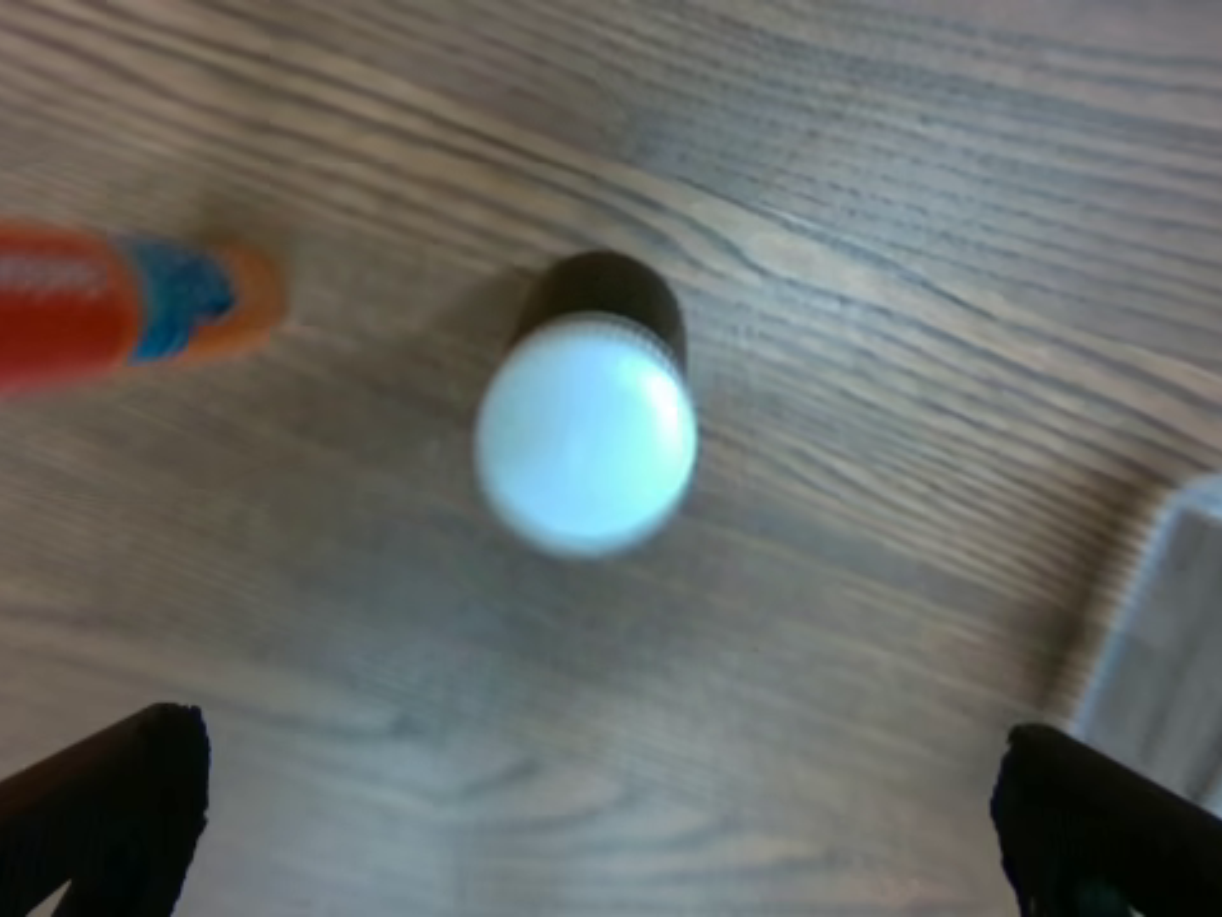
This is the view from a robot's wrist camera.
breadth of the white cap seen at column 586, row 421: 1.1 in
